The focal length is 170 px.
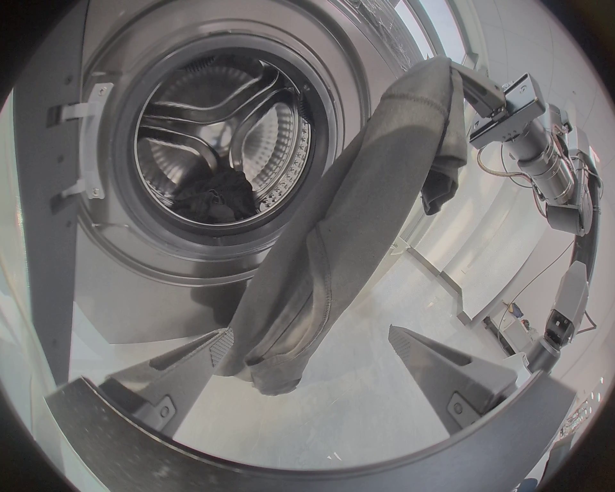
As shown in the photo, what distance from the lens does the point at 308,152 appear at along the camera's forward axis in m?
0.301

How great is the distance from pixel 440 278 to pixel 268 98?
2762mm

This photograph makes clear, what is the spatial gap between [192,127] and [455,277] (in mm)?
3024

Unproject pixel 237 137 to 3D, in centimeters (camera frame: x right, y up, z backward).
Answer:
(-18.6, 28.5, -37.4)

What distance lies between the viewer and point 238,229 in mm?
323

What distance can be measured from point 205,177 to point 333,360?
701 mm

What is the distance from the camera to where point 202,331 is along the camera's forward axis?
0.368 m

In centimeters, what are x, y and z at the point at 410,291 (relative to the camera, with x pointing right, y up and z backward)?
(85.1, -38.1, -123.1)

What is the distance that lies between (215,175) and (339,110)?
0.361 m

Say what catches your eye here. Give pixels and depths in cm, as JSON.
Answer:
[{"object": "dark garment", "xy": [214, 195], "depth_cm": 32.5}, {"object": "drum", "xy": [257, 148], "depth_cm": 44.1}]

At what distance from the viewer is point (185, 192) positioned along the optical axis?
359mm

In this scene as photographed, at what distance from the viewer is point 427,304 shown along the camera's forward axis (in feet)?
3.859

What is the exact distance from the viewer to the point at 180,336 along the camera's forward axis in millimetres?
329

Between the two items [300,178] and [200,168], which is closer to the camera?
[300,178]

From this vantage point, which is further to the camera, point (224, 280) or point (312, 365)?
point (312, 365)

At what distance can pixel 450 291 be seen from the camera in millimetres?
1784

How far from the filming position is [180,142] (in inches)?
12.23

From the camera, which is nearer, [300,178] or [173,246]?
[173,246]
